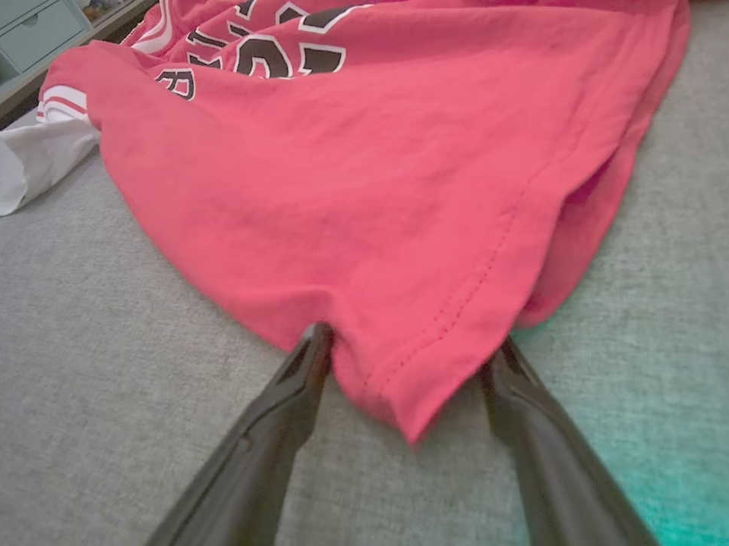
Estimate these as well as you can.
The real-world distance between the spot at pixel 86,136 and the spot at pixel 1,422 is approximately 169 mm.
The distance from the spot at pixel 263,159 to the spot at pixel 81,473 is 121 mm.
Relative to the camera, the spot at pixel 191,261 sits at a depth of 136 mm.
Of the spot at pixel 404,507 and the spot at pixel 52,459, the one farther from the camera is the spot at pixel 52,459.
From the viewpoint of this photo, the spot at pixel 263,159 is 157 mm away.
Between the spot at pixel 1,422 and the spot at pixel 86,136, the object deeper in the scene is the spot at pixel 86,136.
The spot at pixel 81,473 appears at a camera distance of 108 mm.
The actual distance between the spot at pixel 404,507 and the spot at pixel 191,261 is close to 106 mm.
